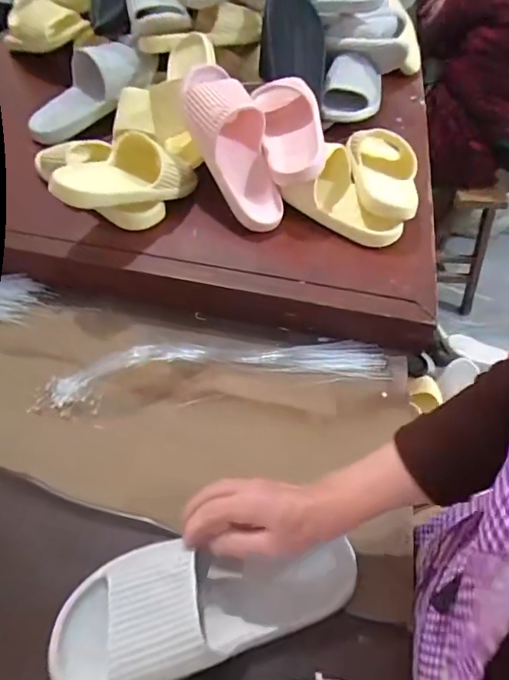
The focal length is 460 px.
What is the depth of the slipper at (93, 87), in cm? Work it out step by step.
Edges: (38, 143), (151, 56)
Actual size parallel to the image plane ≈ 24.9 cm
Apparent size = sqrt((151 - 38)^2 + (143 - 56)^2) = 143 px
Distance = focal length * actual size / apparent size = 460 * 24.9 / 143 = 80.1 cm
